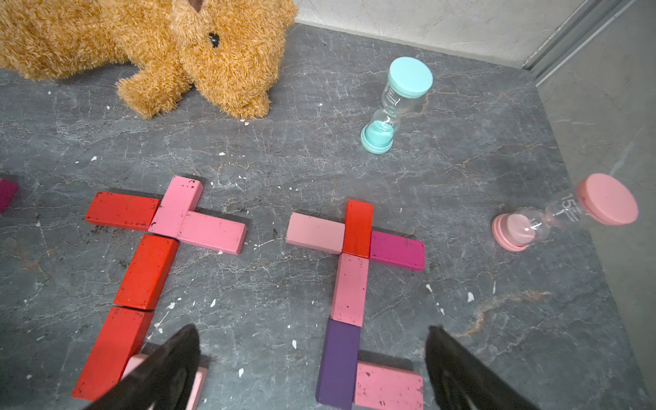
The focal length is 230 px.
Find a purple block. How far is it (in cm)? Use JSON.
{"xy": [339, 361], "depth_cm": 20.2}
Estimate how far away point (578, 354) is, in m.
0.243
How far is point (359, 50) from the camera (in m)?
0.377
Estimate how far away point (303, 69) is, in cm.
34.6
